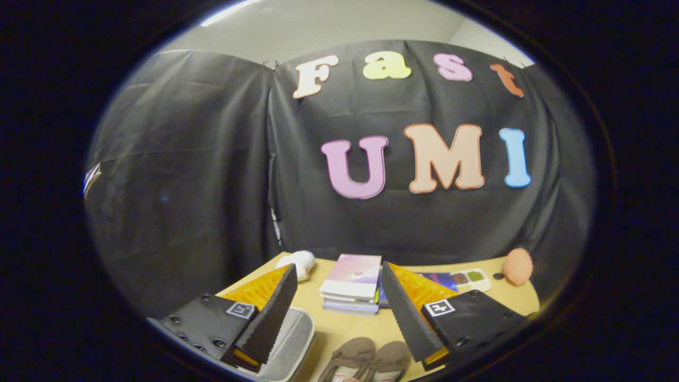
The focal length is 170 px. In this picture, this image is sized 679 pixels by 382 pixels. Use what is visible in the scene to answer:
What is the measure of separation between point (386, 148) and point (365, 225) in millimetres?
445

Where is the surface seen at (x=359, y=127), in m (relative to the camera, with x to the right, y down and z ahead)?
(0.074, -0.390, 0.775)

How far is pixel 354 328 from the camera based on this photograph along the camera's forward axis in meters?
0.404

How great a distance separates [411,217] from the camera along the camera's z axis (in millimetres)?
790

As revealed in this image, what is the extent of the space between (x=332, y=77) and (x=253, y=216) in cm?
96.3

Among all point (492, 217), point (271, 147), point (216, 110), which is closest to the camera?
point (216, 110)

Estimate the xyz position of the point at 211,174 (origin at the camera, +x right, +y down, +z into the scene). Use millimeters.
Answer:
(-569, -114, 583)

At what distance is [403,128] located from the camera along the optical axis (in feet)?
2.356

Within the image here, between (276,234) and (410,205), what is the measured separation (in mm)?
743

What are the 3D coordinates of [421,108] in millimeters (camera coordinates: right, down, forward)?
(373, -492, 670)

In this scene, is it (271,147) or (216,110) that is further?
(271,147)

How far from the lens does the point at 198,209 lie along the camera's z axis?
20.40 inches

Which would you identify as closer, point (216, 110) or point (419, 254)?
point (216, 110)

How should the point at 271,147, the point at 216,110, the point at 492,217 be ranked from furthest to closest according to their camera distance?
the point at 271,147
the point at 492,217
the point at 216,110

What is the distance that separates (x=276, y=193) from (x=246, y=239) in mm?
339

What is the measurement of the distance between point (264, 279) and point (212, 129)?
823 mm

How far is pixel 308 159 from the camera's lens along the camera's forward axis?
87.1 centimetres

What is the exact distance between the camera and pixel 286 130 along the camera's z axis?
871 mm

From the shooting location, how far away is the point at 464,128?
2.054 feet

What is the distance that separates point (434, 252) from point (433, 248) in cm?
3.7

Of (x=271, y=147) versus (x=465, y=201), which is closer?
(x=465, y=201)

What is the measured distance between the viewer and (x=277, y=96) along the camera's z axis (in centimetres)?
82.8

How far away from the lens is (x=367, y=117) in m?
0.753
